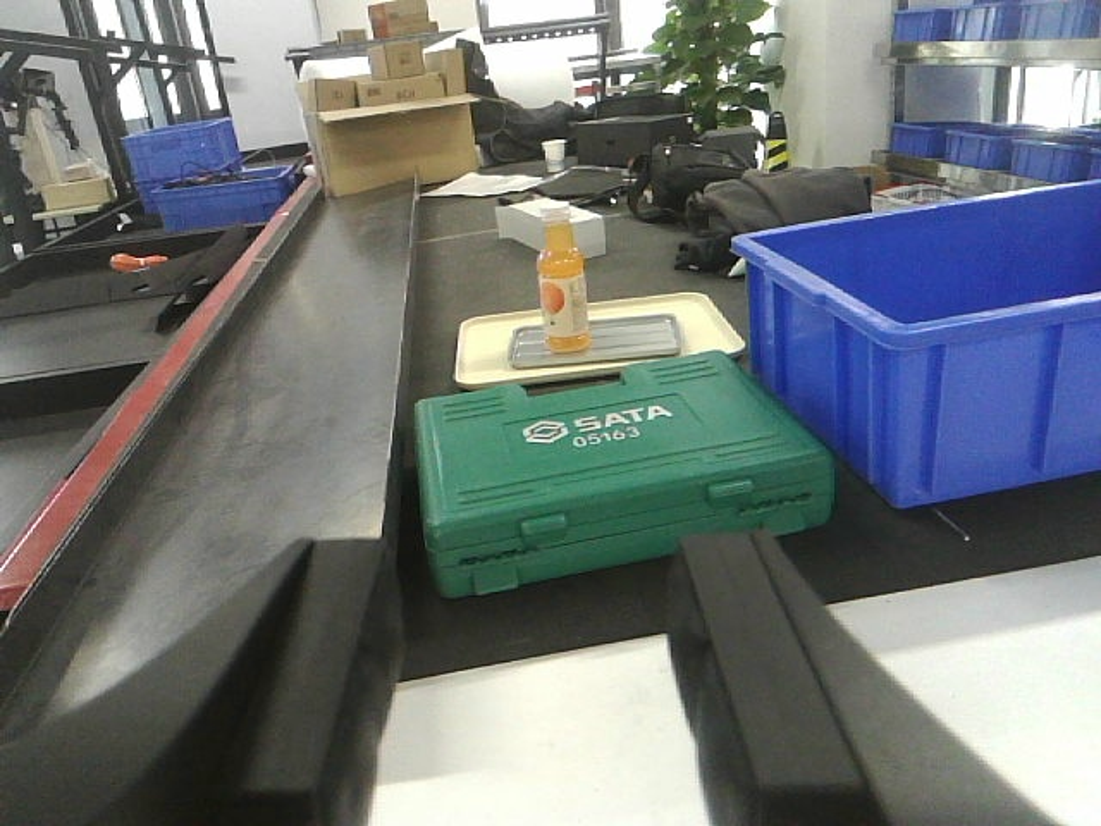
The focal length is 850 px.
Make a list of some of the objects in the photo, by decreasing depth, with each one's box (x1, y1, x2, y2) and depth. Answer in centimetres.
small blue plastic crate: [153, 165, 294, 231], 281.0 cm
white paper cup: [542, 139, 566, 172], 254.2 cm
cardboard box: [356, 72, 446, 107], 253.0 cm
cardboard box: [423, 48, 468, 95], 252.0 cm
cardboard box: [366, 41, 425, 79], 249.7 cm
cardboard box: [306, 95, 478, 196], 248.1 cm
cardboard box: [298, 77, 356, 112], 247.0 cm
black case: [575, 114, 695, 167], 241.1 cm
orange handled tool: [110, 253, 169, 272], 239.2 cm
white box: [495, 198, 606, 258], 171.7 cm
beige plastic tray: [454, 293, 745, 389], 116.5 cm
orange juice bottle: [537, 205, 592, 353], 110.2 cm
green tool case: [415, 351, 834, 597], 69.9 cm
large blue plastic bin: [735, 181, 1101, 508], 66.8 cm

